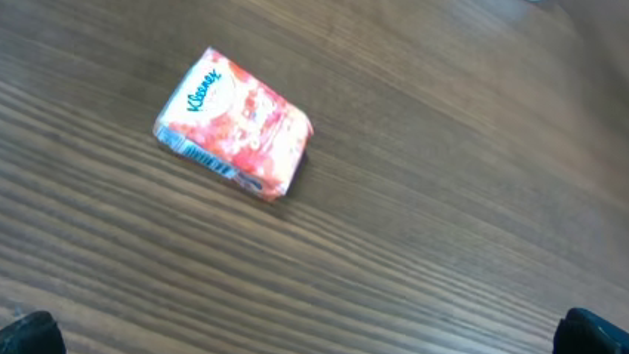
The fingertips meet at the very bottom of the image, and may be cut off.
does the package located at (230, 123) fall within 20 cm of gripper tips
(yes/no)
yes
